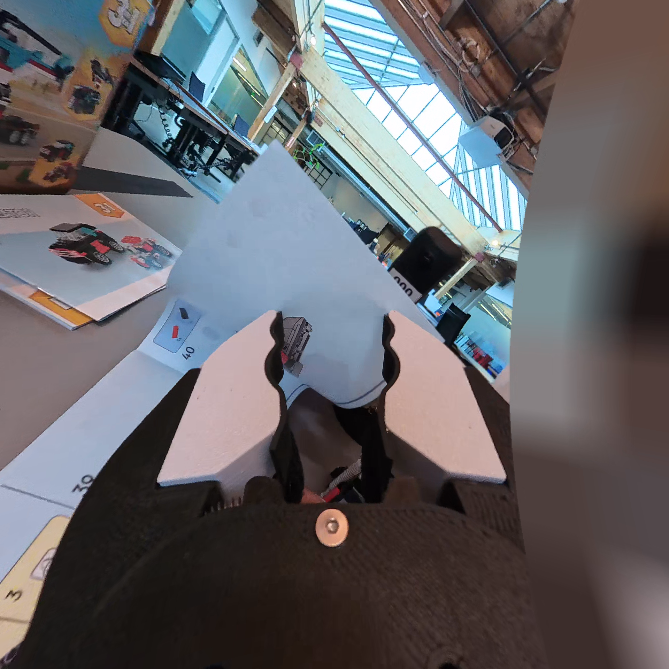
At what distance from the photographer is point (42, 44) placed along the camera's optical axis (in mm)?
186

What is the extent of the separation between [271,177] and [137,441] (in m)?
0.10

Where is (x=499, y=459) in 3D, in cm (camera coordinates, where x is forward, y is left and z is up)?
(6.4, -3.8, -2.9)

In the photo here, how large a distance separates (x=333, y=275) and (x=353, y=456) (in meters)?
0.22

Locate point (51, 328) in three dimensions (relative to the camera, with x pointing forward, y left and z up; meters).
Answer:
(0.175, 0.177, 0.004)

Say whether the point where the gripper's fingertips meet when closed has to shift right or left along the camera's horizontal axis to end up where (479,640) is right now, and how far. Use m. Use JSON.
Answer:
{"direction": "right", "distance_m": 0.020}

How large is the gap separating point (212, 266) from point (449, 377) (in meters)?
0.12

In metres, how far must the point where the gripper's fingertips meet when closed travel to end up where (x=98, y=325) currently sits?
0.18

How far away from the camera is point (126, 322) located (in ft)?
0.72

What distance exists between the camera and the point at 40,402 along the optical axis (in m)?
0.14

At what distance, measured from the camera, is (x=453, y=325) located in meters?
2.58

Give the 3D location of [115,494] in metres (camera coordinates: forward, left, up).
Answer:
(0.058, 0.045, -0.033)

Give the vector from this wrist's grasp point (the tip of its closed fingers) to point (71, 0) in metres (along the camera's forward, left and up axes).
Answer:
(0.041, 0.172, 0.210)

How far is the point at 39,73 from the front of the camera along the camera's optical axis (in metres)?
0.20

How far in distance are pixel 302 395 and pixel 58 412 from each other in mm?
202

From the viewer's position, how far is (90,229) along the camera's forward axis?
0.898 ft

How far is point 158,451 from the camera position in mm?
66

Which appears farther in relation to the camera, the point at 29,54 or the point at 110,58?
the point at 110,58

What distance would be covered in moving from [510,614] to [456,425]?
0.04 meters

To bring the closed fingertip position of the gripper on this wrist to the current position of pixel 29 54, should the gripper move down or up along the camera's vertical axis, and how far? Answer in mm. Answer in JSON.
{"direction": "up", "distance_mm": 173}

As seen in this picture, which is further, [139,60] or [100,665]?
[139,60]

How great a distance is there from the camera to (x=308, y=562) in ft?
0.15

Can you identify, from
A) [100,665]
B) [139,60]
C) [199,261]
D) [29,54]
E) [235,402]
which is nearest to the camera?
[100,665]

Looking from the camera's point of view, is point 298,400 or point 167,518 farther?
point 298,400

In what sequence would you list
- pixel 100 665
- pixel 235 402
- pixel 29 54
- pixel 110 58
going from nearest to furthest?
pixel 100 665 < pixel 235 402 < pixel 29 54 < pixel 110 58

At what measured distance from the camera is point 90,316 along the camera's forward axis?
19.6 centimetres

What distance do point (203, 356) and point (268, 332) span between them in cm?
13.7
